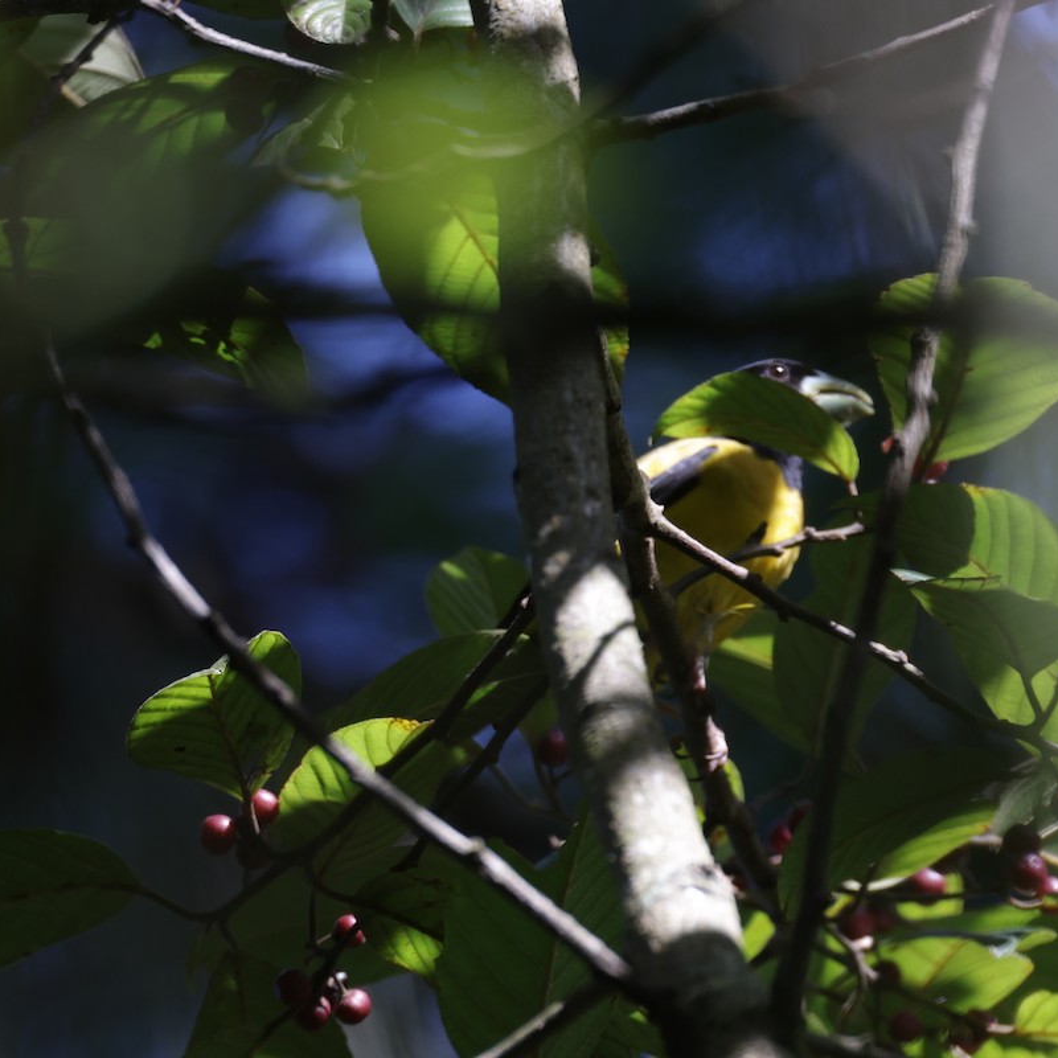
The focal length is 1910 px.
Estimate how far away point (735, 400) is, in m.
0.712
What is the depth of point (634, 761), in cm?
42.3
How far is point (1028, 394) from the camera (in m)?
0.680
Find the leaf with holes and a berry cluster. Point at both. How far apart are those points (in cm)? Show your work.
Leaf with holes: pixel (218, 722), depth ≈ 62.3 cm
Berry cluster: pixel (325, 984), depth ≈ 64.1 cm
Gap in the image plane ≈ 9.5 cm
Depth gap = 64.1 - 62.3 = 1.8 cm
Distance = √(gap in the image plane² + depth gap²) = √(9.5² + 1.8²) = 9.7 cm
